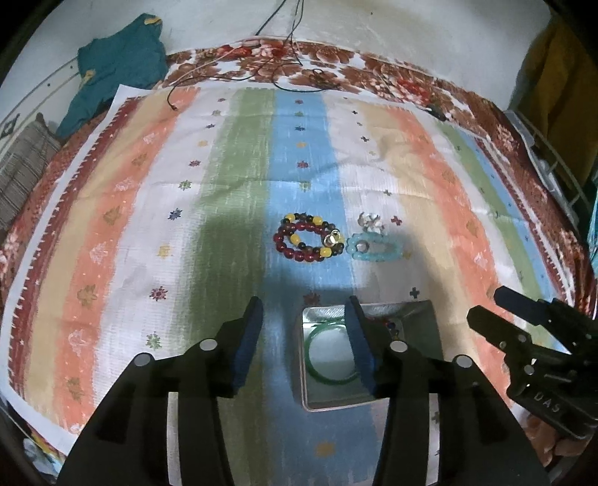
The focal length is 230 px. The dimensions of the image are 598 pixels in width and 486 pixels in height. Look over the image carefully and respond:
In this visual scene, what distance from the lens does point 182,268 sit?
255mm

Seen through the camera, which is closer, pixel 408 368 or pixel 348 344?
pixel 408 368

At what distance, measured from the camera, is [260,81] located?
0.54 m

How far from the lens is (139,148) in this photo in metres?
0.36

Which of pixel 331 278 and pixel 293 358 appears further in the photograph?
pixel 331 278

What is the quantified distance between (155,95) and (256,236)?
592mm

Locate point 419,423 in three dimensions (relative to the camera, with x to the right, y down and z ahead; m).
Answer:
(0.030, 0.046, 0.041)

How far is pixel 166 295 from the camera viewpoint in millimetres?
235

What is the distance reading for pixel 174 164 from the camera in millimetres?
341

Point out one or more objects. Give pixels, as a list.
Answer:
- green bangle (318, 368)

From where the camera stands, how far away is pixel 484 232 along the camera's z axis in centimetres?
37.0

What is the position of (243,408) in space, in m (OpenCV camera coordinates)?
(-0.061, 0.164, 0.186)

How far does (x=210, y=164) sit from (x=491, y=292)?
54.2 centimetres

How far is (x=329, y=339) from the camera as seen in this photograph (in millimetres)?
242

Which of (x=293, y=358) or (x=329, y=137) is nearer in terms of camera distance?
(x=293, y=358)

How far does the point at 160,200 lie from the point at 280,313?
0.811 ft

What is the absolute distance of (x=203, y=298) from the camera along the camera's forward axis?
9.49 inches

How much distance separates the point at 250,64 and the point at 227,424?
0.90 m
